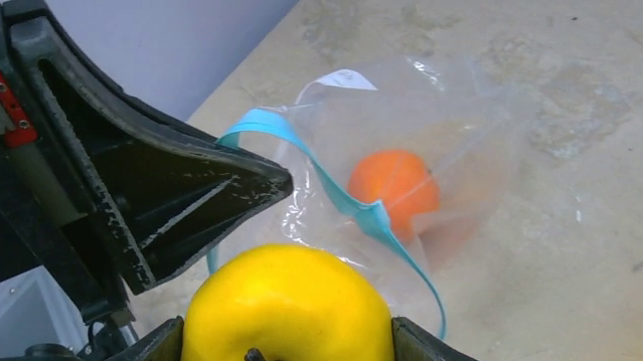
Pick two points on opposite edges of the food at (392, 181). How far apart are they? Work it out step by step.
Actual size ~ 6.4 cm
Endpoints: (366, 158), (425, 212)
Size in pixels = sqrt((425 - 366)**2 + (212 - 158)**2) = 80 px
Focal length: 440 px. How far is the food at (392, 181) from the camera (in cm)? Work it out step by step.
Depth = focal length * actual size / size in pixels = 440 * 6.4 / 80 = 35.2 cm
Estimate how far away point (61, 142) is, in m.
0.126
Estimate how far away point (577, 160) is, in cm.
34.7
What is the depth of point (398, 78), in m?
0.447
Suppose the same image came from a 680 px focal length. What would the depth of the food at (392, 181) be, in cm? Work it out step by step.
Depth = focal length * actual size / size in pixels = 680 * 6.4 / 80 = 54.4 cm
